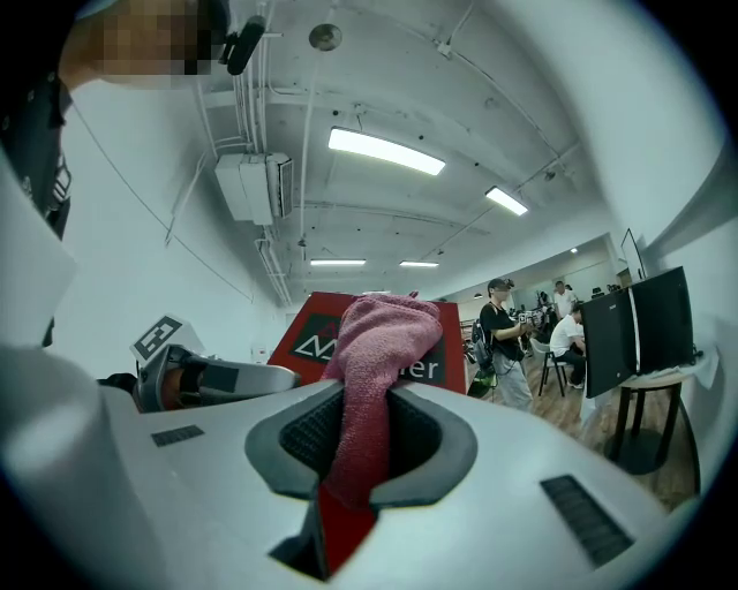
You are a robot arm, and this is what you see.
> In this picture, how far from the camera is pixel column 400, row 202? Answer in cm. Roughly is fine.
290 centimeters
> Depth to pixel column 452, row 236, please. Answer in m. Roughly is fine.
3.70 meters
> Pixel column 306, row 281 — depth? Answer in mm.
5781 millimeters
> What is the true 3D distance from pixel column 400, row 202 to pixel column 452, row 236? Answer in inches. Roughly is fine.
64 inches
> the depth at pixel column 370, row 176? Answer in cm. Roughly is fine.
230 centimeters
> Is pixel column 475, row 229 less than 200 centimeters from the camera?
nope
